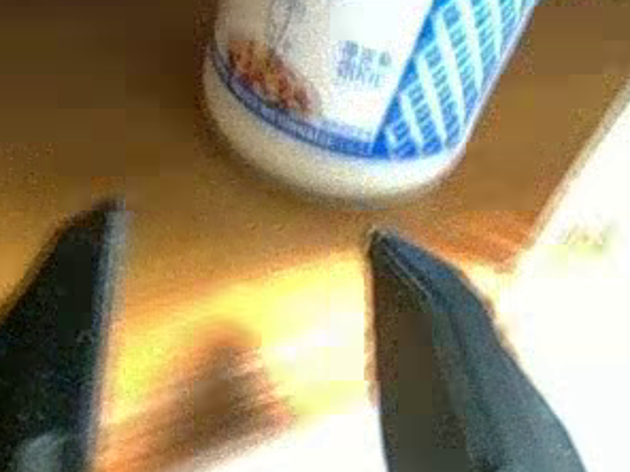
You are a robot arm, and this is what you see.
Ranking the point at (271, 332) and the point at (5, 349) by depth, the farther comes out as the point at (271, 332).
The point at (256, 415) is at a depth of 5.0 in.
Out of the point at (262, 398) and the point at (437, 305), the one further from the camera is the point at (262, 398).
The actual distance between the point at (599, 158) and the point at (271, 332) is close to 2.5 in.
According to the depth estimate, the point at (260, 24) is 5.9 in from the camera.
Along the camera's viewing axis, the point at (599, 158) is 5.8 in out.
